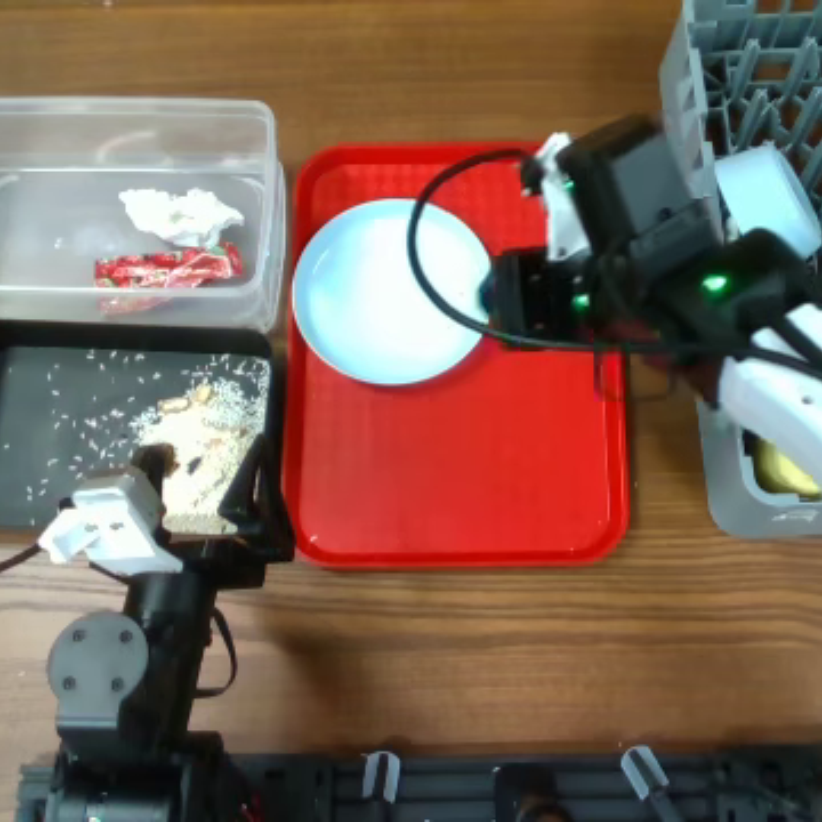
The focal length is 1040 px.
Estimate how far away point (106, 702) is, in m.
0.572
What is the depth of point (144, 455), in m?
0.763
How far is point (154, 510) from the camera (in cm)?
76.8
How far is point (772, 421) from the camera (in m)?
0.505
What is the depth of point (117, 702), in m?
0.572
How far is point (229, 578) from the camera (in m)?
0.706
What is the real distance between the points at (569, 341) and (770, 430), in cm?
19.7
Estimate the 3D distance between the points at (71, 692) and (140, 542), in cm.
13.4
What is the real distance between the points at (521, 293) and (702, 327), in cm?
17.9
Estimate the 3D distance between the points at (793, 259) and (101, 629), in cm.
42.7
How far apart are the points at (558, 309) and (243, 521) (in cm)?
24.7
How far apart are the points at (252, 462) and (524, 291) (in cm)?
21.9
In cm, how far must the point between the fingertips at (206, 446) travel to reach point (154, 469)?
5.0
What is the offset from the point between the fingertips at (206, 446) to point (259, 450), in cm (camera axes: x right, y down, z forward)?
4.5, 0.2, -3.3
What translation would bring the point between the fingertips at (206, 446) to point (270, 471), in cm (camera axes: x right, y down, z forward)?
5.1, 1.7, -2.5
